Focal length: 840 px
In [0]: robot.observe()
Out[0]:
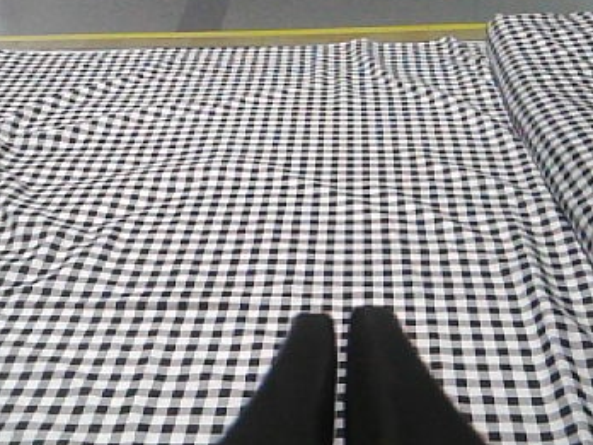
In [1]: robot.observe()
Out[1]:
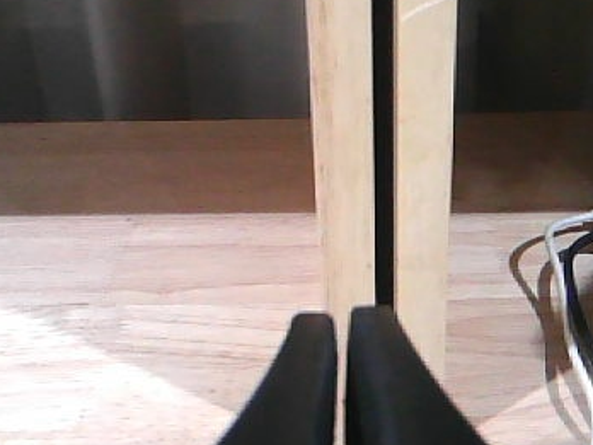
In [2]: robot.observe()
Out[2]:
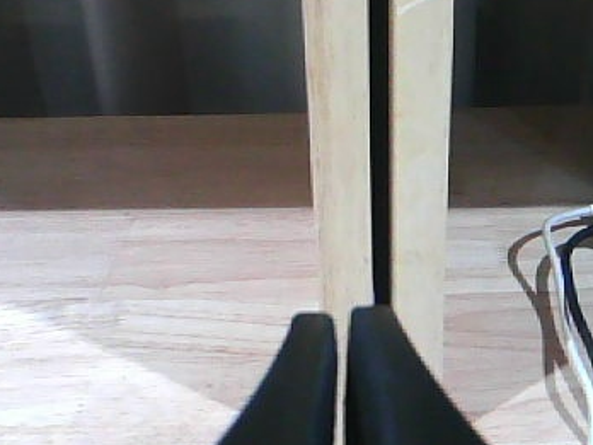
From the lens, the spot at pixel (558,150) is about 510 mm away.
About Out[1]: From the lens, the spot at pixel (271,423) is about 88 mm away.
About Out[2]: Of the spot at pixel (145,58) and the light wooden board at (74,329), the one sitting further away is the spot at pixel (145,58).
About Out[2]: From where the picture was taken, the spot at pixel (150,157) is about 538 mm away.
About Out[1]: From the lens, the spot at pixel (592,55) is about 611 mm away.
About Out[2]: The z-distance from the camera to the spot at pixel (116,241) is 453 mm.
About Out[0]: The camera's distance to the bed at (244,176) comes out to 1109 mm.
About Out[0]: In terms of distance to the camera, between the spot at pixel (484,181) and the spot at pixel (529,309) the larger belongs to the spot at pixel (484,181).
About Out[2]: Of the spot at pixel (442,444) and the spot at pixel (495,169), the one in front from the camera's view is the spot at pixel (442,444).
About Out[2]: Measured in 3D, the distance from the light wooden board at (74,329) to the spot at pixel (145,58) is 318 mm.
